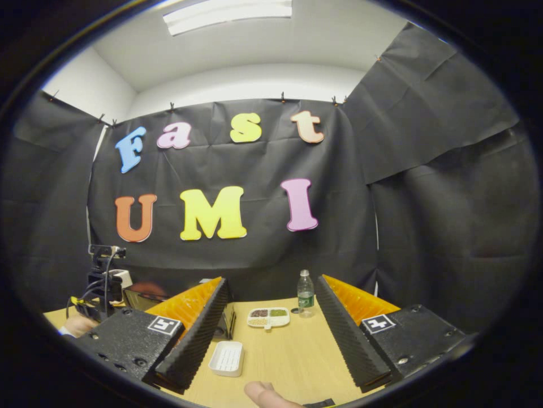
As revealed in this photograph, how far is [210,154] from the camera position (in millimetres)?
1070

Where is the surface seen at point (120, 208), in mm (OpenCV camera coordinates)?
(-996, 25, 906)

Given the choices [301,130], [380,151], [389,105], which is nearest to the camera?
[389,105]

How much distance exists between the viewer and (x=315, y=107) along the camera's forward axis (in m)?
1.200

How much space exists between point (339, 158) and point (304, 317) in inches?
41.70

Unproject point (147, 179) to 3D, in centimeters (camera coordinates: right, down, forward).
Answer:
(-78.1, -17.8, 96.0)

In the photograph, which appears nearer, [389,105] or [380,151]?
[389,105]

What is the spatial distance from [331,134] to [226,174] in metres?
0.766

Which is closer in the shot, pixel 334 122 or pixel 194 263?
pixel 194 263

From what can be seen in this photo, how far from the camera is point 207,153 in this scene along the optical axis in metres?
1.067

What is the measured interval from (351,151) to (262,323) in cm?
123.4

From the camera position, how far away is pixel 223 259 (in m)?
0.953

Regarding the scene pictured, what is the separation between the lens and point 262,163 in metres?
1.095

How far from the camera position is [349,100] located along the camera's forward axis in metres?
1.079

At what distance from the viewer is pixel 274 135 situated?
1134mm

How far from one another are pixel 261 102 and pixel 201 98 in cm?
52.7

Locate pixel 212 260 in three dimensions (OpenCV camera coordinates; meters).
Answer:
(-0.330, 0.358, 0.944)

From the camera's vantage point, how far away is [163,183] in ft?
3.187

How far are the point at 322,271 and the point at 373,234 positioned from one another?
41.5 centimetres

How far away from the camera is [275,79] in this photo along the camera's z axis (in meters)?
1.338

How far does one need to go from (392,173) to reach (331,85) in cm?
121.0

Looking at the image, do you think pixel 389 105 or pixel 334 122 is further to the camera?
pixel 334 122

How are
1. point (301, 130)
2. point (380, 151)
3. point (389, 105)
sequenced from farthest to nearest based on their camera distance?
point (301, 130) > point (380, 151) > point (389, 105)
